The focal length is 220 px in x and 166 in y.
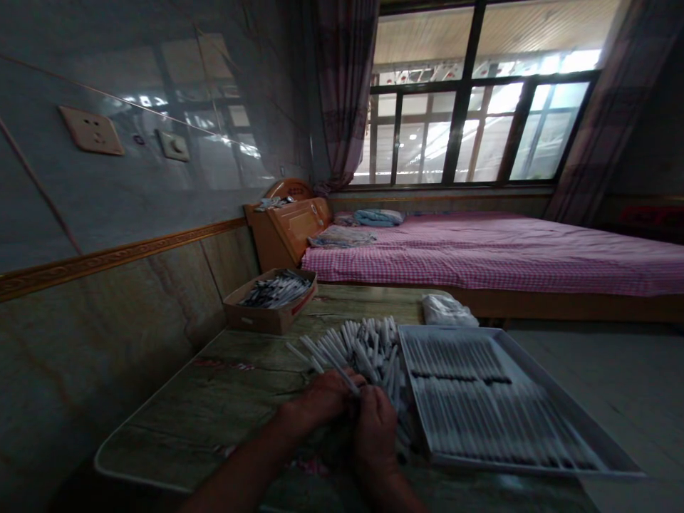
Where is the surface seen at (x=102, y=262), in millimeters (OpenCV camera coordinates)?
(-504, 17, 457)

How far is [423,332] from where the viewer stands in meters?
0.588

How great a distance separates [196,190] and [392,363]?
850 mm

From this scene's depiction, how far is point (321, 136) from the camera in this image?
2317 mm

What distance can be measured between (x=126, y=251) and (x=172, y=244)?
0.126 meters

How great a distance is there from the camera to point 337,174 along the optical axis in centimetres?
237.3

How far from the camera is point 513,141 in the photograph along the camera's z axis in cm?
239.3

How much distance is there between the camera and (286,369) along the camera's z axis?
482mm

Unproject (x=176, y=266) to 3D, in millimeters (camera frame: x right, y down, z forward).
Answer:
(-488, 39, 646)

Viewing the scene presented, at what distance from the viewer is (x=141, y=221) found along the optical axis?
0.530 meters

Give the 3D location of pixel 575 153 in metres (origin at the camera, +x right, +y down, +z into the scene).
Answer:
(2.267, -1.332, 2.220)

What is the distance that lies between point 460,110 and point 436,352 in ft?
9.073

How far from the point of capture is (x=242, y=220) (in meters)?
0.995

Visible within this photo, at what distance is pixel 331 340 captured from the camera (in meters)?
0.558

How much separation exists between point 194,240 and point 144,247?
6.64 inches

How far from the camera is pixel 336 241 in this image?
1.321m
